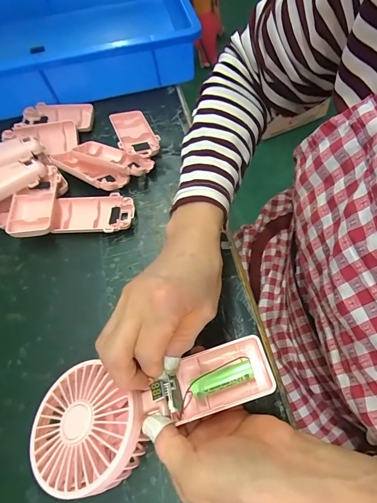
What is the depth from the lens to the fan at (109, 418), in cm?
23.7
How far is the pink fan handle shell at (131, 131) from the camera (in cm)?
42.8
